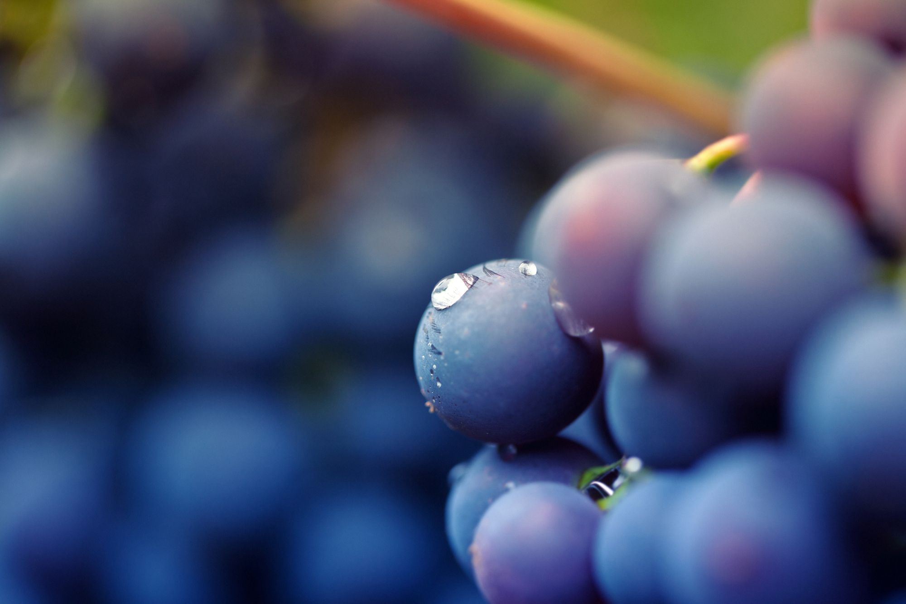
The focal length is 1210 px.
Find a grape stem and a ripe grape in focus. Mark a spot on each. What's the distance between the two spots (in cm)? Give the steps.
Grape stem: at (717, 154), depth ≈ 9.4 cm
Ripe grape in focus: at (503, 355), depth ≈ 8.9 cm
Gap across the image ≈ 2.3 cm
Depth gap = 9.4 - 8.9 = 0.5 cm
Straight-line distance = √(gap across the image² + depth gap²) = √(2.3² + 0.5²) = 2.4 cm
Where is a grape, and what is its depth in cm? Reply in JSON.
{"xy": [751, 283], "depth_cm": 7.6}
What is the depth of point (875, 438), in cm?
7.0
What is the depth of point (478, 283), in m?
0.093
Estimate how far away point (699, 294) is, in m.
0.076
